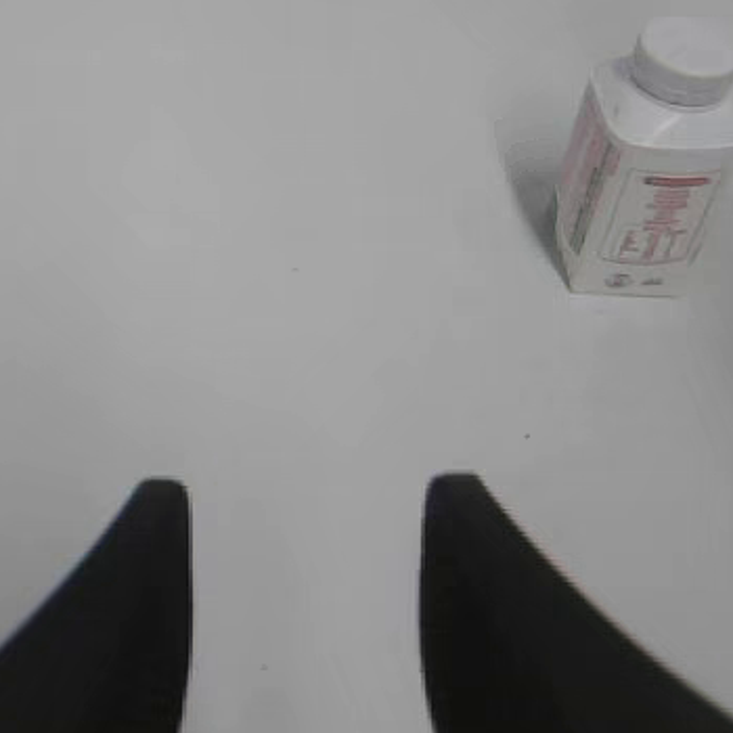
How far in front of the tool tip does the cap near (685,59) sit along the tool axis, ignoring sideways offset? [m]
0.26 meters
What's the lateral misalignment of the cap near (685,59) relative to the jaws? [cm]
right 13 centimeters
